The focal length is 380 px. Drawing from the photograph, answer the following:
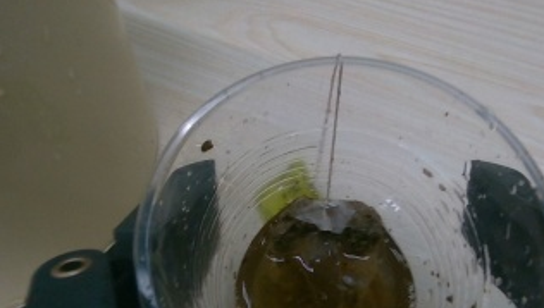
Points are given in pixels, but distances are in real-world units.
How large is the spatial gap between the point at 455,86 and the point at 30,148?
19.1cm

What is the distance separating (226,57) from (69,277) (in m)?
0.17

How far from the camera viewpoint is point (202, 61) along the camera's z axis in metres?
0.21

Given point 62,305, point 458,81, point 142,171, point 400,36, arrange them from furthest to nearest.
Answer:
1. point 400,36
2. point 458,81
3. point 142,171
4. point 62,305

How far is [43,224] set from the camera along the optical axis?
13.4 centimetres

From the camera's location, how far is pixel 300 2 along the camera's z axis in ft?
0.78

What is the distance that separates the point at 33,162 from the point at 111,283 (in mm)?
73

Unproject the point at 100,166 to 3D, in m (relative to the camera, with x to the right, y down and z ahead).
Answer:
(-0.062, 0.004, 0.143)

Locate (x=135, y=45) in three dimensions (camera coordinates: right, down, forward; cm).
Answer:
(-7.7, -6.2, 22.2)

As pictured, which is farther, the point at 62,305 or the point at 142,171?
the point at 142,171

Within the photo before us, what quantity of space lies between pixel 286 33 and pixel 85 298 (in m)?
0.19

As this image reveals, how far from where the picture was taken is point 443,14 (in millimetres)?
230

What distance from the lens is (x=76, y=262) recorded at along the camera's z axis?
0.07 meters

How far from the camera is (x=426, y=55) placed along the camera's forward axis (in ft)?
0.69

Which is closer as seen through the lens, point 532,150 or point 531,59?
point 532,150

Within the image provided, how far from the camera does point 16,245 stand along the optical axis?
0.13m

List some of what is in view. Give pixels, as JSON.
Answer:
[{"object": "clear plastic cup", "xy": [348, 210]}, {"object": "wet tea bag", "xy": [327, 276]}]

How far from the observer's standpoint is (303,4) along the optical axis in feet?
0.78
